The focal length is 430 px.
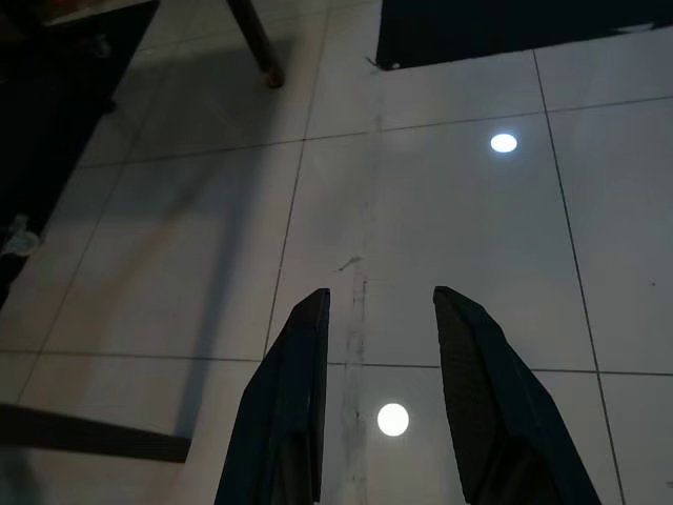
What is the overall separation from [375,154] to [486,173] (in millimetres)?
245

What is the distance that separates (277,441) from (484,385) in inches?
1.45

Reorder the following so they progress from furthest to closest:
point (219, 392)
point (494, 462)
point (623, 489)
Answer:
point (219, 392) > point (623, 489) > point (494, 462)

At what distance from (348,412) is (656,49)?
978mm

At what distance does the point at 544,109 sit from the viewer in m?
0.913

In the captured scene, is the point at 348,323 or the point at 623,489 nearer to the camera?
the point at 623,489

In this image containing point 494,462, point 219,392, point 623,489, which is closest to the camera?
point 494,462

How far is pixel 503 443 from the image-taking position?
6.8 cm

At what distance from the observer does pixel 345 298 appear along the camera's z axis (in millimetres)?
806

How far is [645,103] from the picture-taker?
0.859 metres

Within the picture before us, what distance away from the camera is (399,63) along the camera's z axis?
1118 mm

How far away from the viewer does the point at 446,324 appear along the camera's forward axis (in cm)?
10.3

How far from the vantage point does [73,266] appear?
1022mm

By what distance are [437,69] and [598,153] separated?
1.413 feet

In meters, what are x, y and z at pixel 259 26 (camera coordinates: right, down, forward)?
(-0.194, -0.548, 1.073)

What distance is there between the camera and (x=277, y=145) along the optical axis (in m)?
1.074

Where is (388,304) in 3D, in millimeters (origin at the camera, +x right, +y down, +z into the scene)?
(94, 106, 776)

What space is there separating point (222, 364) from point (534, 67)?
93.3cm

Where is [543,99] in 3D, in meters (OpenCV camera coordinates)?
(0.447, -0.317, 0.927)

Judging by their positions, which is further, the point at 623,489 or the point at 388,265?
the point at 388,265

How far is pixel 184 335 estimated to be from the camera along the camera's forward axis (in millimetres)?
854

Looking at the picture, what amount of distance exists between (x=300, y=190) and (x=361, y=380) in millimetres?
450

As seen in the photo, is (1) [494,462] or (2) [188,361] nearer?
(1) [494,462]
